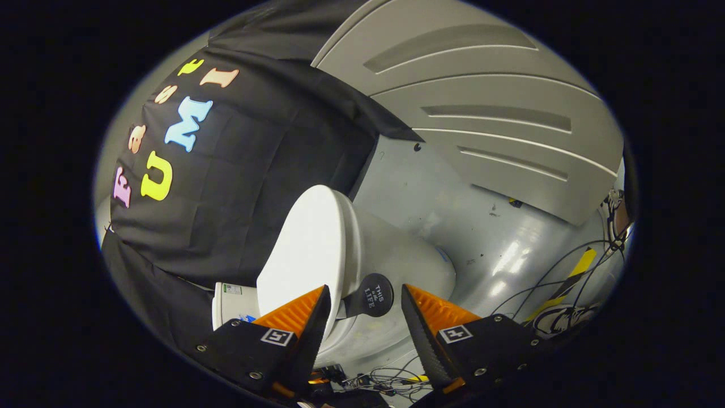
The image puts the spot at pixel (470, 224) at a depth of 44.9 centimetres.
From the lens, the spot at pixel (243, 149) is about 79.2 centimetres away.
Measured from the camera, the spot at pixel (454, 222) is 49.0 centimetres away.
